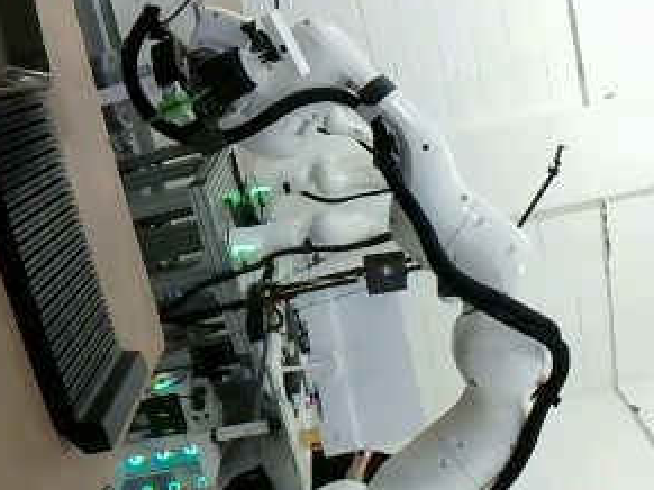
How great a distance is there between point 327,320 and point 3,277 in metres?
2.12

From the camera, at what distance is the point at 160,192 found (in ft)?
8.71

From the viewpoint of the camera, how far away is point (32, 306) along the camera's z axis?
0.68m

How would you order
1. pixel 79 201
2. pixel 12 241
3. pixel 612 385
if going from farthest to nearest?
pixel 612 385, pixel 79 201, pixel 12 241

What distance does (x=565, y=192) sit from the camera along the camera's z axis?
171.19 inches

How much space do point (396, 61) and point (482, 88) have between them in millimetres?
469

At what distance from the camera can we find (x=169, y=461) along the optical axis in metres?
2.88

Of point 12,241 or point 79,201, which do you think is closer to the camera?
point 12,241

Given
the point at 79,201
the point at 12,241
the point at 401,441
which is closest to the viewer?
the point at 12,241

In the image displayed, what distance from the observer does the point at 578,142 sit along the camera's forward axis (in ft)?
13.98

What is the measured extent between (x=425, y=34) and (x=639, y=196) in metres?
1.49

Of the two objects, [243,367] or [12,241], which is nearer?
[12,241]

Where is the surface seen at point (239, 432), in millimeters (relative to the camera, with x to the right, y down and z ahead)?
(-315, 676, 2877)

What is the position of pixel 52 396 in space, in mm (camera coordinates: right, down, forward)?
(-248, 135, 699)

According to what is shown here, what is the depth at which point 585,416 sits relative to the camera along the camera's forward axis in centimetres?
459.4

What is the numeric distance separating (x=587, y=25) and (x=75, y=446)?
12.860 ft

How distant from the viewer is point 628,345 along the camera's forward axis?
4641 mm

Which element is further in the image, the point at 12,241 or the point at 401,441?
the point at 401,441

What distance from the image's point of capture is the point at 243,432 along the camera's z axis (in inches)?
113.18

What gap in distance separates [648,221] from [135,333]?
398.4 cm

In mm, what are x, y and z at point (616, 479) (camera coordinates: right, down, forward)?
(1529, 1205, 3962)

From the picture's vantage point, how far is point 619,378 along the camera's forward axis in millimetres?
4720

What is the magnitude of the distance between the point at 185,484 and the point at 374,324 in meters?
0.96
